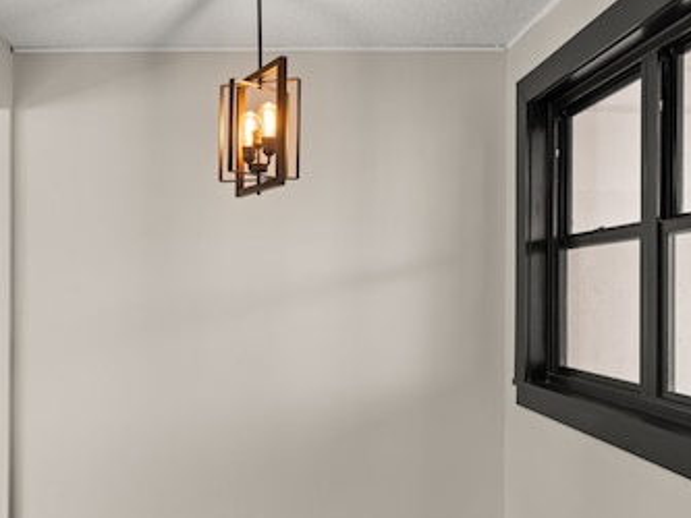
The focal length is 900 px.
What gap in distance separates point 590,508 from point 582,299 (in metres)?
0.99

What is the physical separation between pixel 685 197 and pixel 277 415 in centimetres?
231

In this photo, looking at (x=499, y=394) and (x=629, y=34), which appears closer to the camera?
(x=629, y=34)

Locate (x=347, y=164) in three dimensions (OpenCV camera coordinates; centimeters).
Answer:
(0, -48, 467)

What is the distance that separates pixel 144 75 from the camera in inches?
181

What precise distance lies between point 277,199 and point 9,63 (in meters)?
1.53

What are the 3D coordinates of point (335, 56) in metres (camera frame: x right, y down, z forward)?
(-0.06, -1.04, 4.70)

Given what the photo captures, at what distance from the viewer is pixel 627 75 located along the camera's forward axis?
11.9ft

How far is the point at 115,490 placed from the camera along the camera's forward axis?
177 inches

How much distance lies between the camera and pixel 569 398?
3680 mm

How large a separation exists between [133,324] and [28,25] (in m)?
1.54

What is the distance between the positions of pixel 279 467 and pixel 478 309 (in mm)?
1308

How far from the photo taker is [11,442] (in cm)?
445

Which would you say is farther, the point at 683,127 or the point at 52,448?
the point at 52,448

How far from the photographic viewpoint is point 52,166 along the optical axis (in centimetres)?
452

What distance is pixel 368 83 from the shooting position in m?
4.70

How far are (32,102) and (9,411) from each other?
1595 millimetres

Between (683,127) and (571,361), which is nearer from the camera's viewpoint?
(683,127)

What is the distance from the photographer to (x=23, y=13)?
3991mm

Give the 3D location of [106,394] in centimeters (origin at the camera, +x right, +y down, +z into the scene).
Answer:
(-123, 70, 451)

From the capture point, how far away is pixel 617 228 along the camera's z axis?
3.60 m
